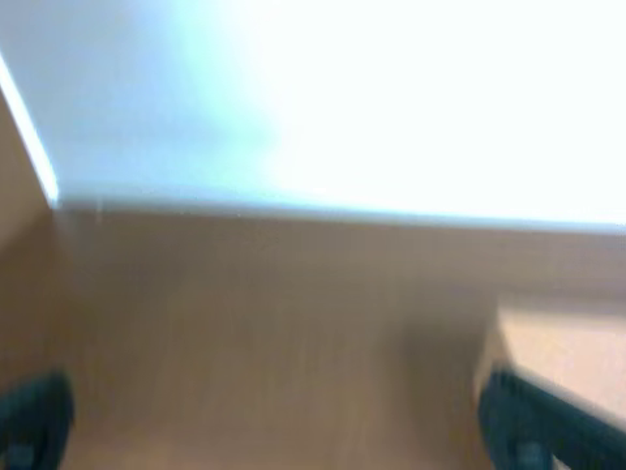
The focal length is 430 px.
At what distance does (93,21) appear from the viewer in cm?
56.7

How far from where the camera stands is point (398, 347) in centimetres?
46.8

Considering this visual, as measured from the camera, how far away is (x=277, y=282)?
560mm

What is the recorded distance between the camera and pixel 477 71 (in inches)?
21.85

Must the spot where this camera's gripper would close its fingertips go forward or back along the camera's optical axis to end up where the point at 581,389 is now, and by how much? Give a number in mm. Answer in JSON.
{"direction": "forward", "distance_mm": 210}

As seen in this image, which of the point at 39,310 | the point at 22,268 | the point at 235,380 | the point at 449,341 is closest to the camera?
the point at 235,380

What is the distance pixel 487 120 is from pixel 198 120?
0.412 metres

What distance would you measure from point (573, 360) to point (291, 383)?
0.246 metres

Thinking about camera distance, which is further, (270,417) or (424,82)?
(424,82)

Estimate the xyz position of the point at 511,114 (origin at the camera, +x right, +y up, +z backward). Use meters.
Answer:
(0.264, 0.161, -0.582)

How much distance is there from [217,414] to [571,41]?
23.01 inches

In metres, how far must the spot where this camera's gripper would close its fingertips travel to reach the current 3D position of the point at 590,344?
0.334

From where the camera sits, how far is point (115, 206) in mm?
735

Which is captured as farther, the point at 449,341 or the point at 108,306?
the point at 108,306

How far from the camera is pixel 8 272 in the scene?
58.6 cm

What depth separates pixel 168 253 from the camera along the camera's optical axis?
2.021 feet

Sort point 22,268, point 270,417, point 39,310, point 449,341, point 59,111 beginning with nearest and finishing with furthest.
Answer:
1. point 270,417
2. point 449,341
3. point 39,310
4. point 22,268
5. point 59,111

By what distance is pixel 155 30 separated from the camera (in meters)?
0.566

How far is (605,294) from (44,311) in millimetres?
699

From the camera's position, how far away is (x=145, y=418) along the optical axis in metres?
0.397

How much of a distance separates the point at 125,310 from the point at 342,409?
29.7cm

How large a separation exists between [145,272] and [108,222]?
0.566 ft

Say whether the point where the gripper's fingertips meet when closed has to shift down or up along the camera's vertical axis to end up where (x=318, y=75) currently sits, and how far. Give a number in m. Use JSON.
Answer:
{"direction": "up", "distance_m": 0.251}

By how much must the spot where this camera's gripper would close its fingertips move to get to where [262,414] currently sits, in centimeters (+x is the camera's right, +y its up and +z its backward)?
(-4.1, -13.8, -30.7)

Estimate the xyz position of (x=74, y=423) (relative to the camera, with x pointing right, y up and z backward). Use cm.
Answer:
(-23.1, -18.3, -39.1)

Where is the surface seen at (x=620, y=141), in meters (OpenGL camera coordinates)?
(0.407, 0.124, -0.588)

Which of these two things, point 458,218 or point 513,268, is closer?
point 513,268
